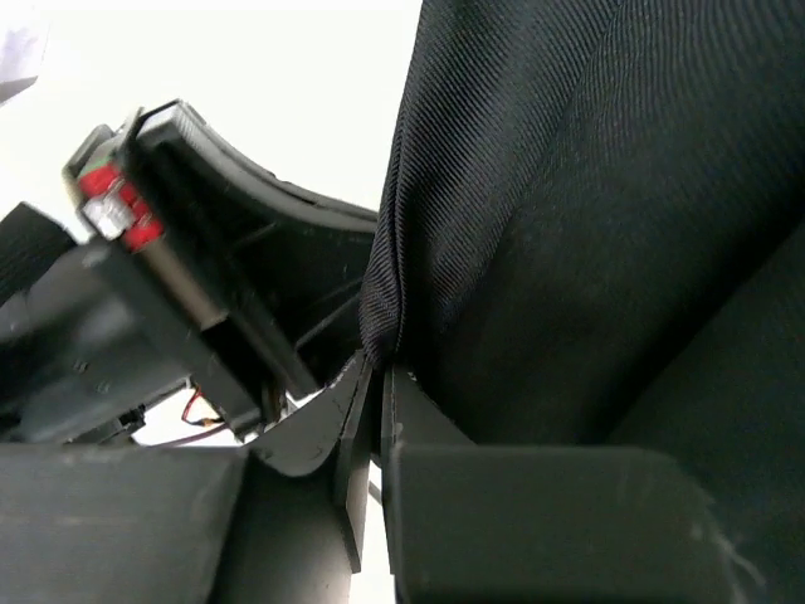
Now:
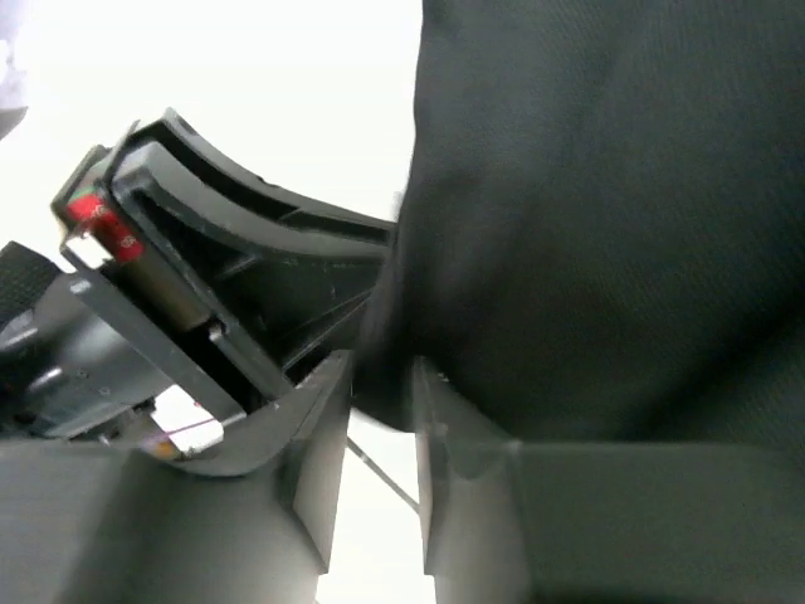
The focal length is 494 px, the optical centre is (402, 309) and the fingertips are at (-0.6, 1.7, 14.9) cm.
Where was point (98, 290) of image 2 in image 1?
[114, 264]
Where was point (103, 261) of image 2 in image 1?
[122, 231]
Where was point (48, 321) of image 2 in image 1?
[47, 307]
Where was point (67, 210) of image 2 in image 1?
[80, 181]
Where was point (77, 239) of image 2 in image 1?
[95, 205]
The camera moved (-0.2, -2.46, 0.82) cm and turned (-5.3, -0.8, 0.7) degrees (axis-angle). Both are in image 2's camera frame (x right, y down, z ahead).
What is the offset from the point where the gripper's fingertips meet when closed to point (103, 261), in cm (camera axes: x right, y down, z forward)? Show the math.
In image 1: (122, 231)
Lens distortion: small
Corrected for the turn = (122, 231) rotated by (5.3, 0.8, -0.7) degrees = (125, 188)
Shift in y = 188 - 261 = -73 px
Pixels from centre = 188 - 309 = -121 px
Depth = (focal length * move down - pixels from centre * move ahead) / shift = (494 * (-2.46) - (-121) * 0.82) / (-73) = (-1215.24 - (-99.22)) / (-73) = -1116.02 / (-73) = 15.3 cm
Right of the camera = (x - centre x) * depth / focal length = (103 - 402) * 15.3 / 494 = -9.3 cm
Down from the camera = (y - centre y) * depth / focal length = (261 - 309) * 15.3 / 494 = -1.5 cm
From the fingertips = (right, down, depth) - fingertips = (-9.3, -1.5, 15.3) - (-0.6, 1.7, 14.9) = (-8.7, -3.2, 0.4) cm
Is that point where the fingertips would close? no
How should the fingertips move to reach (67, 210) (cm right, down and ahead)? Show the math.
In image 1: (80, 181)
Lens distortion: small
Corrected for the turn = (80, 181) rotated by (5.3, 0.8, -0.7) degrees = (79, 136)
Shift in y = 136 - 210 = -74 px
Pixels from centre = 136 - 309 = -173 px
Depth = (focal length * move down - pixels from centre * move ahead) / shift = (494 * (-2.46) - (-173) * 0.82) / (-74) = (-1215.24 - (-141.86)) / (-74) = -1073.38 / (-74) = 14.5 cm
Right of the camera ~ -10.0 cm
Down from the camera ~ -3.0 cm
From the fingertips = (right, down, depth) - fingertips = (-10.0, -3.0, 14.5) - (-0.6, 1.7, 14.9) = (-9.4, -4.7, -0.4) cm
Is that point where the fingertips would close? no
